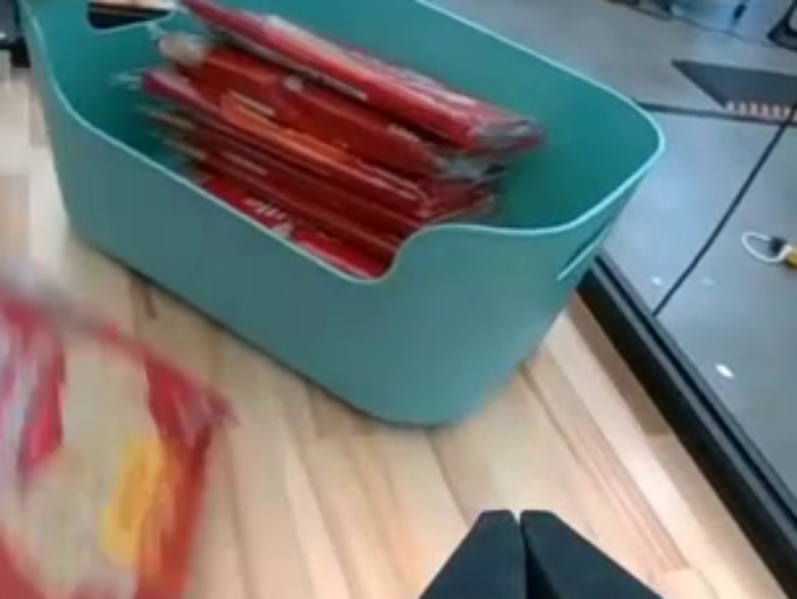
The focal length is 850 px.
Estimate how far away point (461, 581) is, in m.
0.082
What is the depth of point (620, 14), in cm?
387.5
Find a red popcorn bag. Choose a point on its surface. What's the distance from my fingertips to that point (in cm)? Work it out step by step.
Where the fingertips would meet: at (527, 540), depth ≈ 10.9 cm
Red popcorn bag: at (484, 129), depth ≈ 37.8 cm
Forward = object depth - fingertip depth = 37.8 - 10.9 = 26.9 cm
Right of the fingertips ≈ 0.7 cm
Down from the fingertips ≈ -13.7 cm
Total distance = sqrt(forward^2 + right^2 + down^2) = sqrt(26.9^2 + 0.7^2 + (-13.7)^2) = 30.2 cm
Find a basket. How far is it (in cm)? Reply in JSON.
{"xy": [408, 341], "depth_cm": 34.0}
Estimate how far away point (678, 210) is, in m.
2.548
